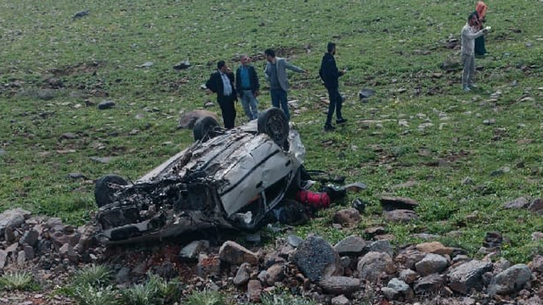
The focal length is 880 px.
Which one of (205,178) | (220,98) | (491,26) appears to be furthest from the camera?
(491,26)

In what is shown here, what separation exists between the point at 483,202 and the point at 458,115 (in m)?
6.02

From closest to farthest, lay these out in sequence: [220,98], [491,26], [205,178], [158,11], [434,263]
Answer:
1. [434,263]
2. [205,178]
3. [220,98]
4. [491,26]
5. [158,11]

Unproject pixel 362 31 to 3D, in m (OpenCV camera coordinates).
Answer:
(2.86, -3.79, 27.44)

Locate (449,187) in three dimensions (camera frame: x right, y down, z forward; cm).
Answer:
(258, 51, 1270)

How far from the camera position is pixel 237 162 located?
11602 mm

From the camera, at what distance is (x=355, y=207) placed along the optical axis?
12.1 meters

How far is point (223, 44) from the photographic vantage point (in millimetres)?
27828

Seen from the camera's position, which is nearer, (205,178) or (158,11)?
(205,178)

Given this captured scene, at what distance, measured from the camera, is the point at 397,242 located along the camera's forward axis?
34.0 feet

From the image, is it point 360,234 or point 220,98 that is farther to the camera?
point 220,98

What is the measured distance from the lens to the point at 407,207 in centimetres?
1192

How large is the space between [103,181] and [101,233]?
4.78 feet

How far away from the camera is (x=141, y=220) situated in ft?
35.9

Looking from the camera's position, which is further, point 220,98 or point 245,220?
point 220,98

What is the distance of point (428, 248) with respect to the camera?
9.85 metres

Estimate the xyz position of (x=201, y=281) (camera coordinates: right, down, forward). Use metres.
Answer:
(-0.82, 1.51, 10.25)

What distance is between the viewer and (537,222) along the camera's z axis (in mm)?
10430

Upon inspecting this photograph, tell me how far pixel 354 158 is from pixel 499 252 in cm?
583

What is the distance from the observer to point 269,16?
103ft

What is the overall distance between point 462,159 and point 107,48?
17327 mm

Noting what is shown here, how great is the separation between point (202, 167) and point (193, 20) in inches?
854

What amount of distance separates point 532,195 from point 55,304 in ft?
20.7
